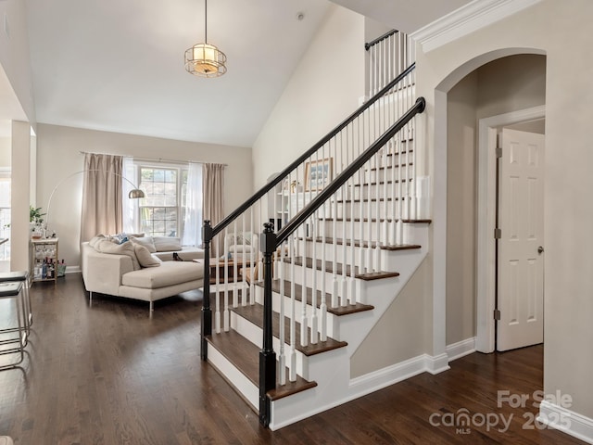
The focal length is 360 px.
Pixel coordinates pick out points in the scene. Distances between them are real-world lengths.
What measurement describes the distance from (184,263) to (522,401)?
426 cm

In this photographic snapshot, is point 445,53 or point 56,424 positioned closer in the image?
point 56,424

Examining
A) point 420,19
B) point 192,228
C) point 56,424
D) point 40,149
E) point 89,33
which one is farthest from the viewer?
point 192,228

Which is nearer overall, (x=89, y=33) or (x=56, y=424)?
(x=56, y=424)

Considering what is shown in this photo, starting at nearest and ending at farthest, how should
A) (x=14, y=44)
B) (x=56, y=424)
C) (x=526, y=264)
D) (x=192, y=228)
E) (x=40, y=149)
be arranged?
(x=56, y=424) < (x=526, y=264) < (x=14, y=44) < (x=40, y=149) < (x=192, y=228)

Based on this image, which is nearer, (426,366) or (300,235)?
(426,366)

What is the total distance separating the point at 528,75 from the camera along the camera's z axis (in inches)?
115

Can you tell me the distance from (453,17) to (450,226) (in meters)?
1.61

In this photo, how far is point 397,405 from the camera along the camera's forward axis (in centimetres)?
233

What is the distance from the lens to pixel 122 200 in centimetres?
744

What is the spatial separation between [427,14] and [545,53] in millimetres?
830

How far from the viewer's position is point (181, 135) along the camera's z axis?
26.6 feet

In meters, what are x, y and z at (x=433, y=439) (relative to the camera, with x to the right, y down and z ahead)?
(0.76, 1.20, 1.98)

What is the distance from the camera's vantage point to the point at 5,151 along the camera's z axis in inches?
272

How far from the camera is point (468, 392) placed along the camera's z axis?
8.24ft

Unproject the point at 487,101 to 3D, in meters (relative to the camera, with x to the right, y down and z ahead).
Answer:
(1.70, -1.07, 3.18)

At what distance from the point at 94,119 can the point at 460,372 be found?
7431 millimetres

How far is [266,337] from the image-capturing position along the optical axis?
209 centimetres

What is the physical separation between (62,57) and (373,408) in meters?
6.61

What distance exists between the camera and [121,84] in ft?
21.1

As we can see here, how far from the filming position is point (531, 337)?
3398mm

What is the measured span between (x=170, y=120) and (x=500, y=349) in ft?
23.0

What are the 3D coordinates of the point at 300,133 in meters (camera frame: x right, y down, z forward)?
(0.08, -1.78, 7.20)
